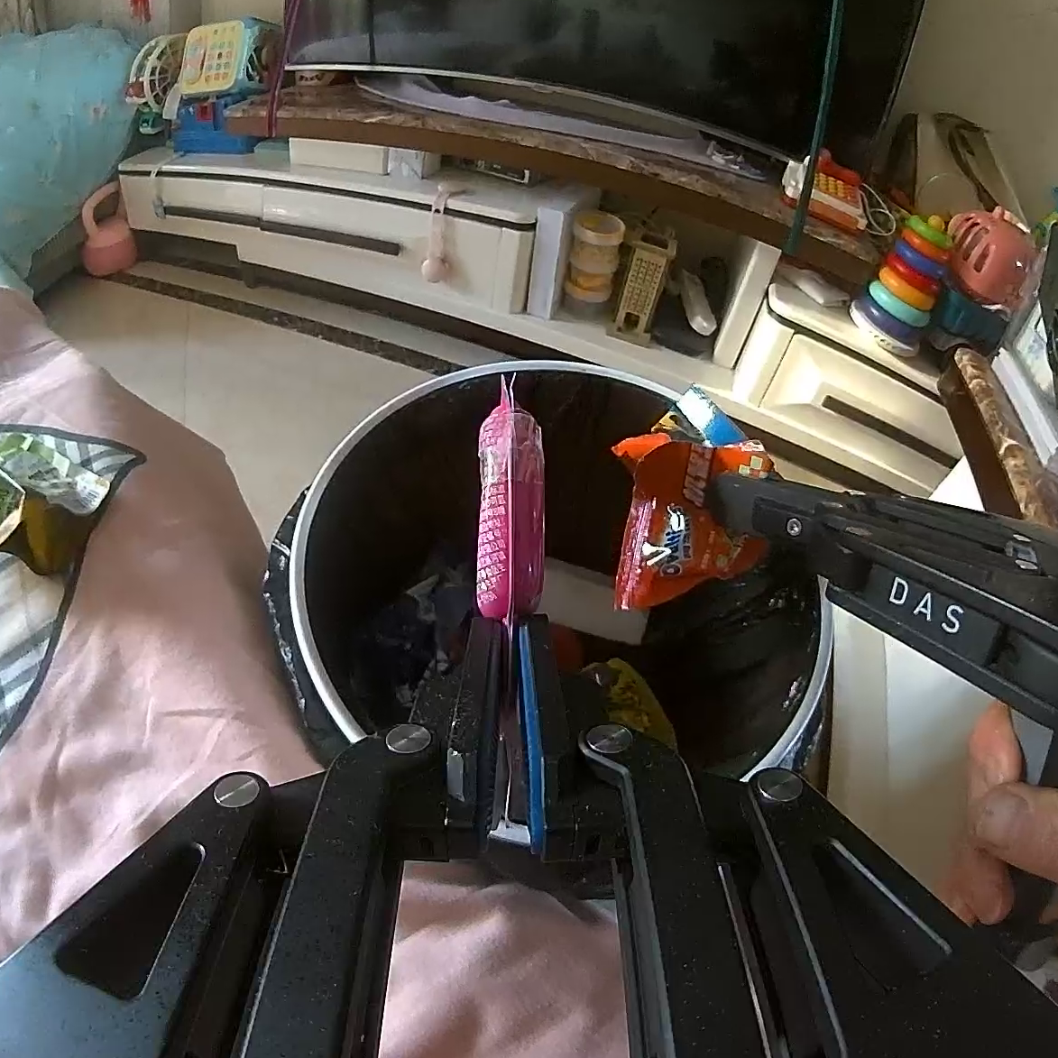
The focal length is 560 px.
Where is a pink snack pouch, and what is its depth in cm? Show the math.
Position in the image: (511, 512)
Endpoints: (479, 500), (544, 501)
Size in pixels = √((544 − 479)² + (501 − 500)²) = 65 px
Real size ≈ 1.5 cm
Distance from the camera = focal length × real size / size in pixels = 560 × 1.5 / 65 = 12.9 cm
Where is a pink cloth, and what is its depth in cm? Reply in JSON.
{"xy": [124, 711], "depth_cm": 14.9}
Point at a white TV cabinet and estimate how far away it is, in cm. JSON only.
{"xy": [367, 224], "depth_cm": 92.6}
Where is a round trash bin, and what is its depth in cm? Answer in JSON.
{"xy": [340, 476], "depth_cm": 20.2}
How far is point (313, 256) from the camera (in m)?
1.02
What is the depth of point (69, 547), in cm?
17.6
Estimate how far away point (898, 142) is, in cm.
68.1
